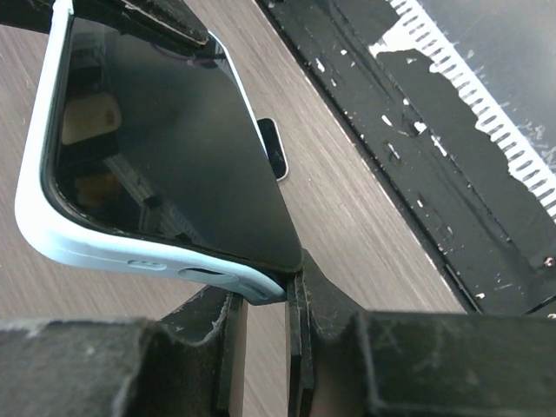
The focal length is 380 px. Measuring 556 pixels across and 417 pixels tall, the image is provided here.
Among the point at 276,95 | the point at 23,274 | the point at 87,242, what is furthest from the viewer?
the point at 23,274

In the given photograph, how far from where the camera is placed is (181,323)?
2.99 inches

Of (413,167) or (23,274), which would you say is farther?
(23,274)

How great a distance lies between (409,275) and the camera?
375mm

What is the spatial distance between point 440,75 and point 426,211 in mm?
140

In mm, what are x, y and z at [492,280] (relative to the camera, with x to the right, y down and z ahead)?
(206, 69, 359)

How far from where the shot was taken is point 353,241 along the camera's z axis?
38.7 centimetres

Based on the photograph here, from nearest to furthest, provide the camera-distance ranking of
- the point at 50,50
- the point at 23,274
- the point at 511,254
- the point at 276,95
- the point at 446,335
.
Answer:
1. the point at 446,335
2. the point at 50,50
3. the point at 511,254
4. the point at 276,95
5. the point at 23,274

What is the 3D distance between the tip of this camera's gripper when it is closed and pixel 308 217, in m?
0.251

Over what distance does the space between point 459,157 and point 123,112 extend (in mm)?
352

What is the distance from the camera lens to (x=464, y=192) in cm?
37.0

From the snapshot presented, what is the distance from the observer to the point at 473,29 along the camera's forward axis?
38.0 cm

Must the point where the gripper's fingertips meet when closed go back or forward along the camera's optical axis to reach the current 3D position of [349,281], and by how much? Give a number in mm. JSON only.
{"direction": "forward", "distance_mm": 235}

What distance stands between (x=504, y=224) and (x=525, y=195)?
0.034 meters

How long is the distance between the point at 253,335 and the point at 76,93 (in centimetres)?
34.8

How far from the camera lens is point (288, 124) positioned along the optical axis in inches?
16.12

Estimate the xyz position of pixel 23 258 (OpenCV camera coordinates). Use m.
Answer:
(-0.313, 0.061, 0.456)

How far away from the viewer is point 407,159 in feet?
1.258

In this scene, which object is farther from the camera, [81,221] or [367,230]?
[367,230]

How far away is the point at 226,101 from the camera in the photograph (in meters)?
0.147

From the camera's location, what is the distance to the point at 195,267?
0.094m

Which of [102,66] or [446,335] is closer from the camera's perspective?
[446,335]

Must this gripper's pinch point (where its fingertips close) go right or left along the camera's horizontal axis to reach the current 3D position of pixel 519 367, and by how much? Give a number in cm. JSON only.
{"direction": "right", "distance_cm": 2.4}

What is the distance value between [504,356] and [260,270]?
0.260ft

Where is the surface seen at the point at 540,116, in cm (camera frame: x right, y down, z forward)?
(25.6, -8.9, 36.2)

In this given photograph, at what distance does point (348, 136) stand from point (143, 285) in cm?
28.3

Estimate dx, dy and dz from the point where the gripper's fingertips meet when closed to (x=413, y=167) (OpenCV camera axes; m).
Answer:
(0.142, -0.061, 0.233)
